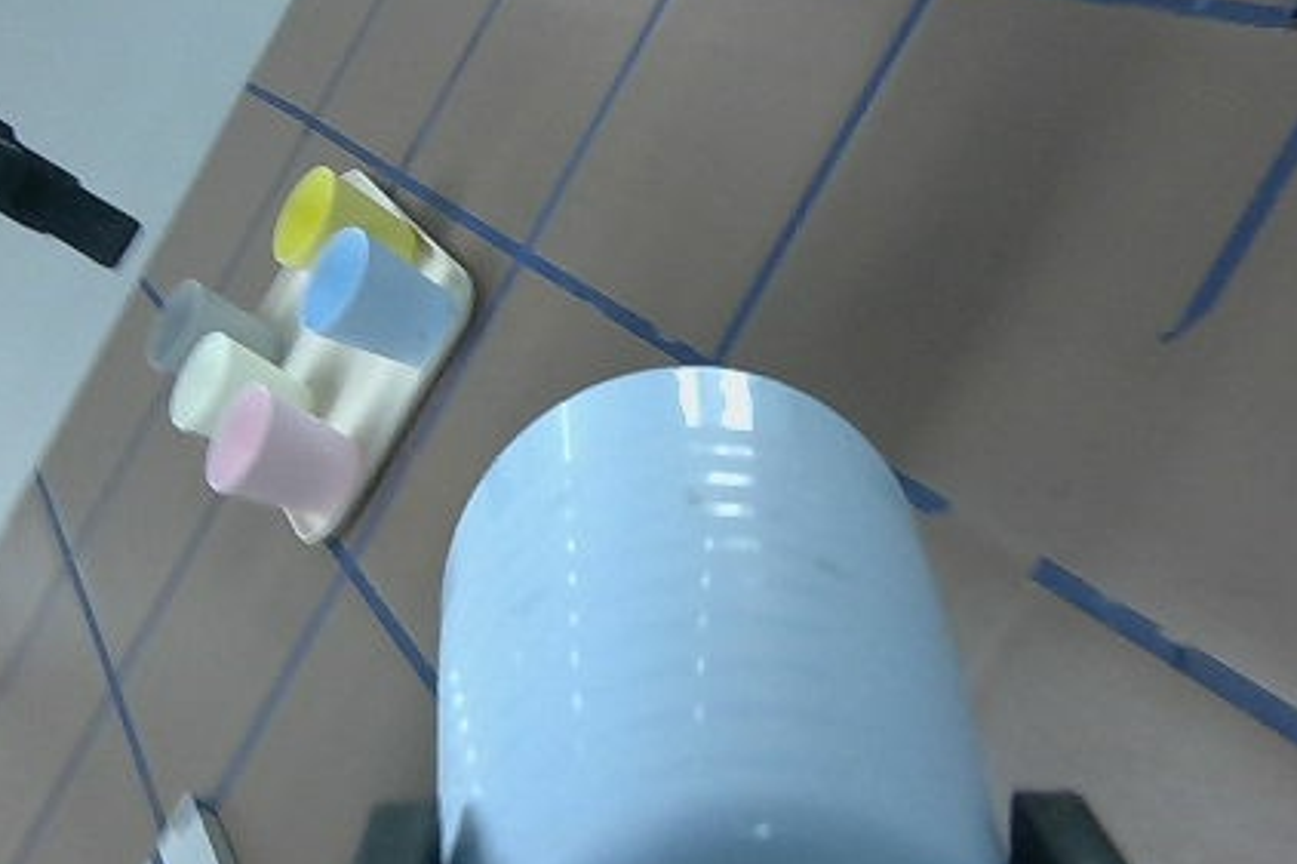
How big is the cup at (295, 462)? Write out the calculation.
Physical span ~ 10.3 cm
Opposite edges: (220, 430), (355, 488)
Apparent span = sqrt((355 - 220)**2 + (488 - 430)**2) = 147 px
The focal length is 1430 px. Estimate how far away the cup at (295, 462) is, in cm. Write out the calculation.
Depth = focal length * physical span / apparent span = 1430 * 10.3 / 147 = 100.2 cm
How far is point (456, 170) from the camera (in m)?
1.075
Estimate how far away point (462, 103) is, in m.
1.113
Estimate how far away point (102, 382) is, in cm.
150.2
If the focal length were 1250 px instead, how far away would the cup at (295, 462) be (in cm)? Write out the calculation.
Depth = focal length * physical span / apparent span = 1250 * 10.3 / 147 = 87.6 cm
